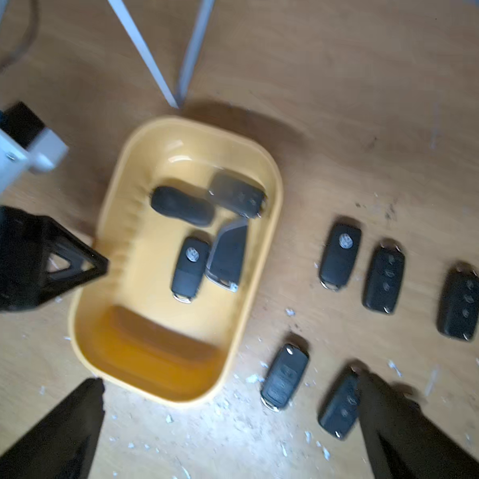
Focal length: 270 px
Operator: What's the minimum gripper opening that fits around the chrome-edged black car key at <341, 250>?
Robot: About 3.4 centimeters
